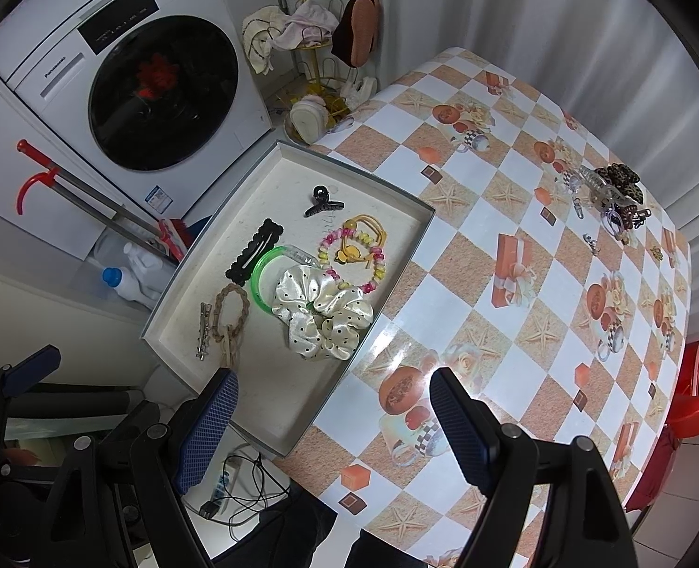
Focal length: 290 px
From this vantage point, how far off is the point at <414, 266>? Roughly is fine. It's 31 centimeters away.
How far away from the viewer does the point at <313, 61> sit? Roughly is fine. About 78 centimeters.
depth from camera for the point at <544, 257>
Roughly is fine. It's 31 centimeters away.
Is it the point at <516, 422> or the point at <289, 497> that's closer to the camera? I'd say the point at <516, 422>.
